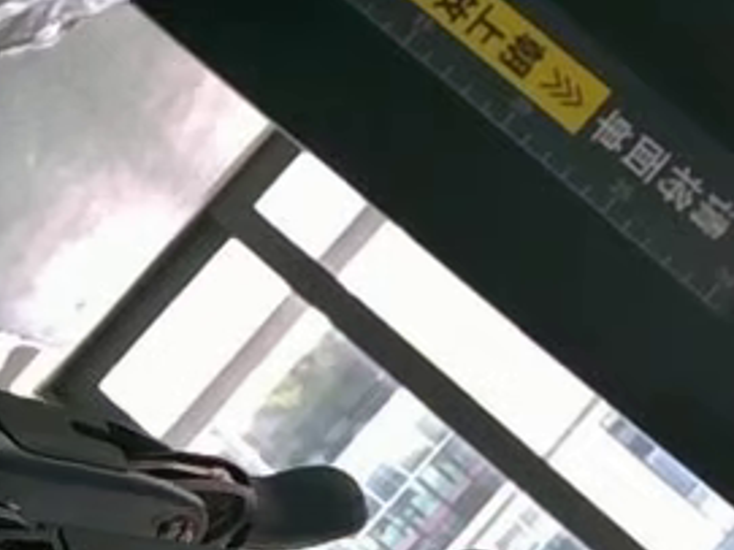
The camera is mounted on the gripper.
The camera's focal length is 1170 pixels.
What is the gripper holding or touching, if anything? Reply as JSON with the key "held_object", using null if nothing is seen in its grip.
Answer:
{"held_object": null}
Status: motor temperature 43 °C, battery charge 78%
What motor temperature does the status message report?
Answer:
The motor temperature is 43 °C.
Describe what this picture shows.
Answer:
A tilted indoor view shows a dark panel with a yellow label, ruler markings and Chinese text, with bright windows behind it and part of a gripper at the lower left.
How distant is the spot at pixel 678,139 from the spot at pixel 719,201, in inches?
Answer:
~1.0 in
For this image, determine the depth of the point at 713,188. (Unit: inches)
Answer:
~15.2 in
Tell me the distance between the camera and the spot at pixel 719,201. (Unit: inches)
Answer:
~15.2 in
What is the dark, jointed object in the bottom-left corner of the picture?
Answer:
It is part of the robot's gripper.
